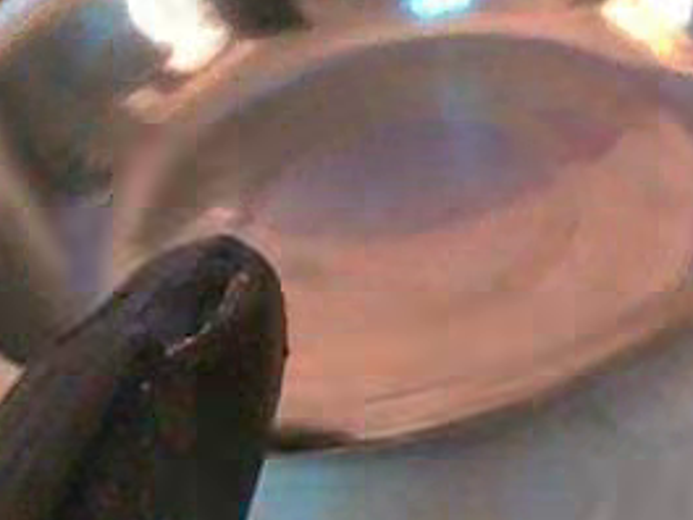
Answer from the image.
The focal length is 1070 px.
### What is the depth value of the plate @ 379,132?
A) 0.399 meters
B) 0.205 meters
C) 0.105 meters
B

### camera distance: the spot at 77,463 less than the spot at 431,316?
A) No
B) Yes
B

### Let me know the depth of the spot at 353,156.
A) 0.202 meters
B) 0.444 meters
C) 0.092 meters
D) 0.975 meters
A

